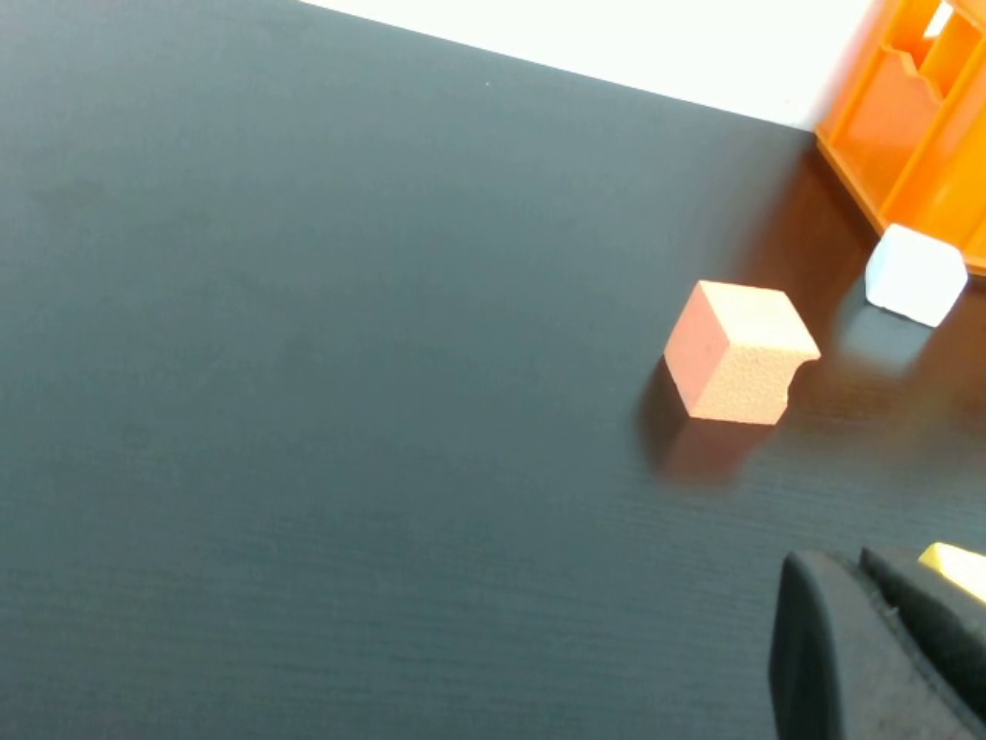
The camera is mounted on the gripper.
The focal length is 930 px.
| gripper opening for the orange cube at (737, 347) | 5 cm. |
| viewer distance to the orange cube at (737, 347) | 33 cm. |
